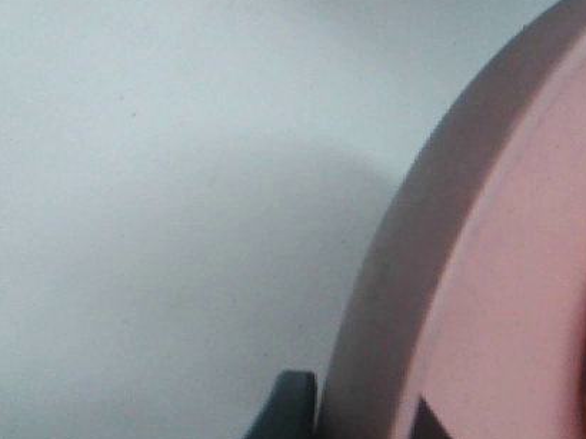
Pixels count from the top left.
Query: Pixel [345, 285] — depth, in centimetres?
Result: Maybe 29.0 centimetres.
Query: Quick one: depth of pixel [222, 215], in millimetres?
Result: It's 252 millimetres away.
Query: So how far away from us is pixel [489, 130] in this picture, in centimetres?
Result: It's about 9.2 centimetres away.
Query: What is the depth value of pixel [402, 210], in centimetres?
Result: Pixel [402, 210] sits about 10.0 centimetres away.
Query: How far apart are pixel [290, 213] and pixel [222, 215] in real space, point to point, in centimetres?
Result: About 3.0 centimetres apart.
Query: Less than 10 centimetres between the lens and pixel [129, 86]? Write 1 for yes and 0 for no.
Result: 0
